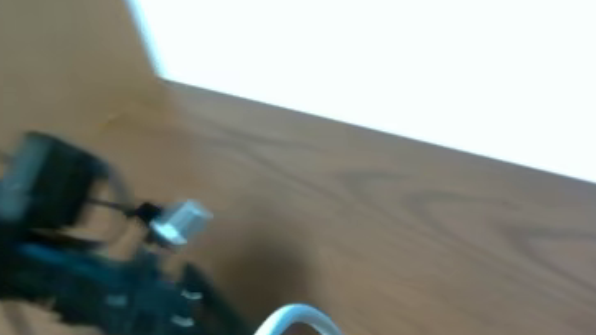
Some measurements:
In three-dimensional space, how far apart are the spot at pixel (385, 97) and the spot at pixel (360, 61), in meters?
0.056 meters
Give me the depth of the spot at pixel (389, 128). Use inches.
29.5 inches
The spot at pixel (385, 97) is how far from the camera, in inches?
28.4 inches
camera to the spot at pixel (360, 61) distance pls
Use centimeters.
71.2 centimeters
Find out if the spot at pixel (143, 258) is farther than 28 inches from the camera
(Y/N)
N
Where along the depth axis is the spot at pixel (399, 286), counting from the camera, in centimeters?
54.4 centimeters
